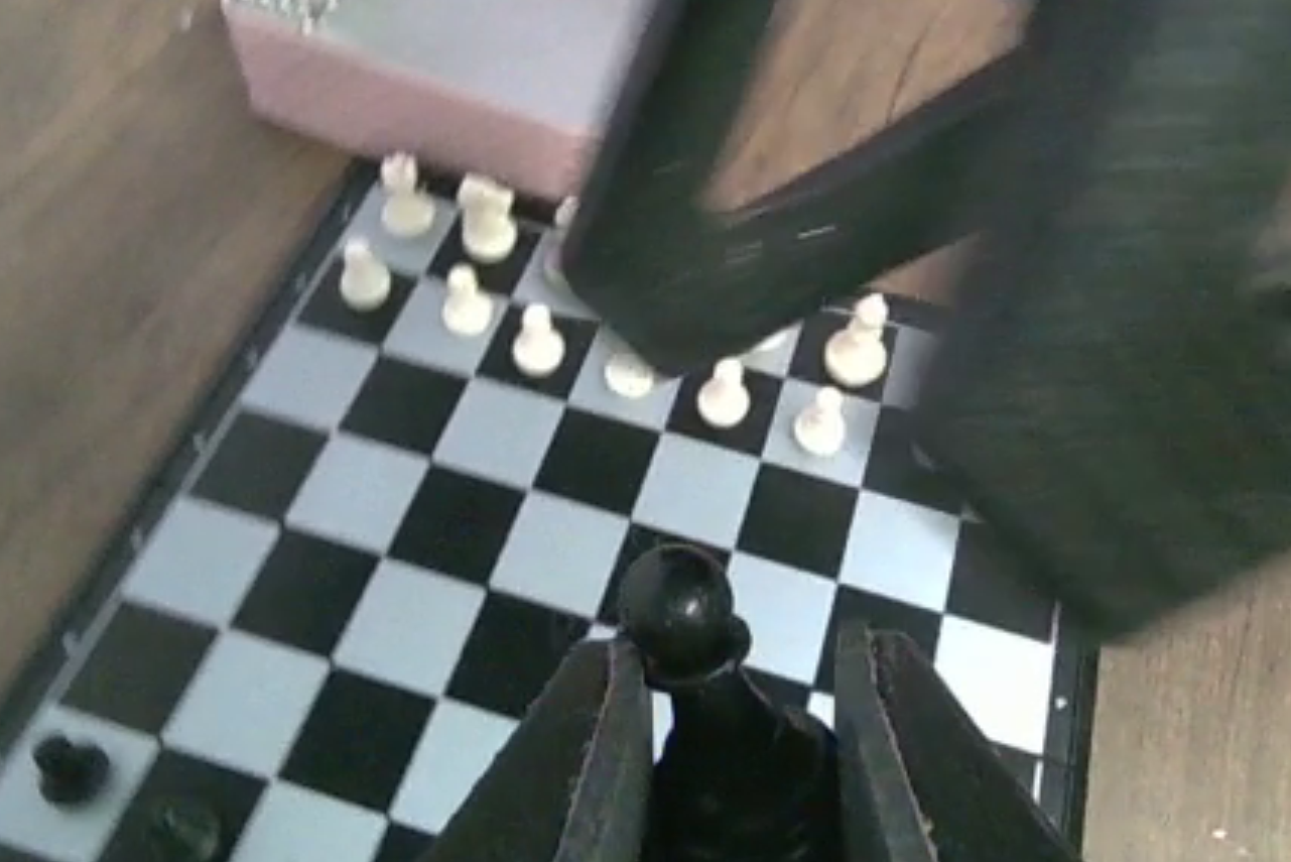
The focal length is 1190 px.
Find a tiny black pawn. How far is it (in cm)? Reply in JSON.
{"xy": [185, 830], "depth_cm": 28.7}
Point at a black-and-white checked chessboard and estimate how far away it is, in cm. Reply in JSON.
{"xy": [385, 527], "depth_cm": 34.1}
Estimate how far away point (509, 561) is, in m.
0.338
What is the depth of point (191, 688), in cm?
30.9
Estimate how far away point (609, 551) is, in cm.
34.3
